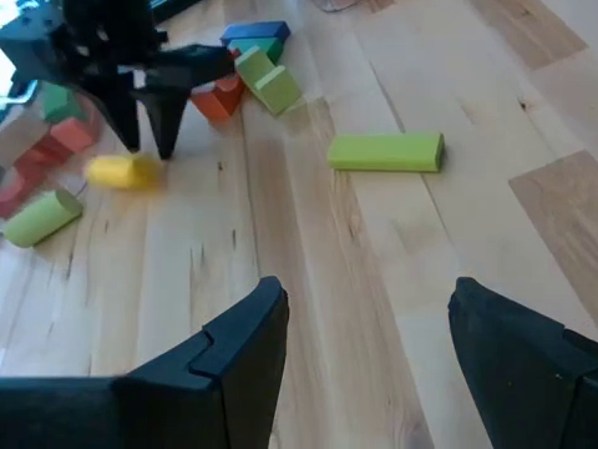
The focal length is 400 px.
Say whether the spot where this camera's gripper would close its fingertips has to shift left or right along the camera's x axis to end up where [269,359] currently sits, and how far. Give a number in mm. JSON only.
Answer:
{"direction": "left", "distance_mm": 25}

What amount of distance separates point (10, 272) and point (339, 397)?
349mm

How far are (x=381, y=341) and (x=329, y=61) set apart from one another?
253mm

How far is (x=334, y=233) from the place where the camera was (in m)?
0.26

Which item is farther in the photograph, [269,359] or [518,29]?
[518,29]

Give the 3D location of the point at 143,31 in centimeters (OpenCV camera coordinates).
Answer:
(-11.9, -14.8, 32.0)

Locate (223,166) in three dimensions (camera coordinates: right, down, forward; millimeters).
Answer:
(-62, -48, 343)

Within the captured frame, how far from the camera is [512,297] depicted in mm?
193

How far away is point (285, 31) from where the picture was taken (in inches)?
15.77

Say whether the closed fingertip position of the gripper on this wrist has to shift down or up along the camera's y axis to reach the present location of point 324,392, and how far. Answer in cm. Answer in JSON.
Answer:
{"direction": "down", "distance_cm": 6.8}

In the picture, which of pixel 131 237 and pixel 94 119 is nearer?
pixel 131 237

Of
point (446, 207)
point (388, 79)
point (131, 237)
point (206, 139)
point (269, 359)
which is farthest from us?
point (206, 139)

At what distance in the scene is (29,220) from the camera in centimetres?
38.2

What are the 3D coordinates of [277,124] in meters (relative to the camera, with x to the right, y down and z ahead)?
(-0.018, -0.084, 0.342)

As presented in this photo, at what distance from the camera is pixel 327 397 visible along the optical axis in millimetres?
209

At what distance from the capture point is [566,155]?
0.22 m

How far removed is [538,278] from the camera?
0.19 m

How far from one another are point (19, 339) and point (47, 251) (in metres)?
0.08

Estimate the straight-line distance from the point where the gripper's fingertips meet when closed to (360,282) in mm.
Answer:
128

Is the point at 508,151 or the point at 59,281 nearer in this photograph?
the point at 508,151

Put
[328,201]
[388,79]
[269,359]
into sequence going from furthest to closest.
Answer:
[388,79]
[328,201]
[269,359]

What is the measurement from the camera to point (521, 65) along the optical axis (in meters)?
0.26

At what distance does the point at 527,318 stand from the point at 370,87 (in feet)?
0.90

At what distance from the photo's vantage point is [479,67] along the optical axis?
27.9cm

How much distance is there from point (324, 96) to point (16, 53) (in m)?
0.21

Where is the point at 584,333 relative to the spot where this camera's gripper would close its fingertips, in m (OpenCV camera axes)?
(0.111, 0.029, 0.063)

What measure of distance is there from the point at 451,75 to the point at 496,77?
32mm
